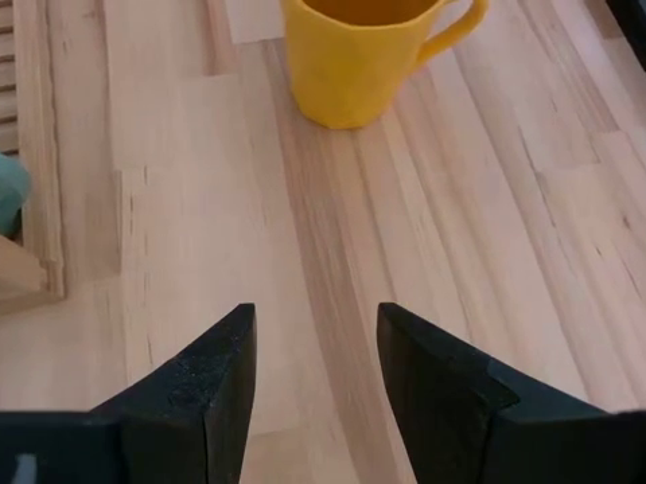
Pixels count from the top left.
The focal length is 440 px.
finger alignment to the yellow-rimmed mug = right by 0.028 meters; up by 0.073 meters
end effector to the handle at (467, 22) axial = 0.189 meters
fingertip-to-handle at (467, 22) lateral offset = right by 0.099 meters
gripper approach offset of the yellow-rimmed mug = 0.144 meters
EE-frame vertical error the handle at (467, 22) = up by 0.089 meters
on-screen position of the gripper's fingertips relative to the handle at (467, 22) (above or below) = below
